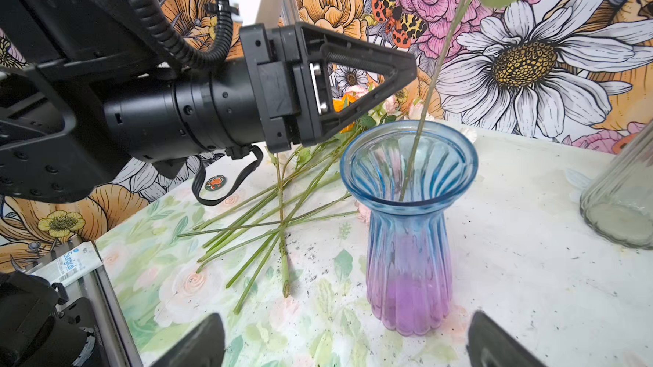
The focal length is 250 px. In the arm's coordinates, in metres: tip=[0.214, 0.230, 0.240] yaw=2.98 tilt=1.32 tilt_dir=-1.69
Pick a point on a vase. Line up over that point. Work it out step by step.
Vase: pixel (410, 279)
Going straight down, the gripper lands: below the image
Error right in the image ~ 0.042 m
Error up in the image ~ 0.080 m
Image right, in the arm's axes = (cos(yaw), sin(yaw)) = (cos(2.98), sin(2.98)) = (-0.987, 0.161)
Image up, in the arm's axes = (-sin(yaw), cos(yaw)) = (-0.161, -0.987)
Move = error right * image right + error up * image up = 0.042 * (-0.987, 0.161) + 0.080 * (-0.161, -0.987) = (-0.054, -0.072) m
Target = tip + move = (0.214, 0.230) + (-0.054, -0.072) = (0.160, 0.158) m
Distance to move = sqrt((-0.054)**2 + (-0.072)**2) = 0.090 m
Lined up already (within 0.02 m)? 0.090 >= 0.02, so no
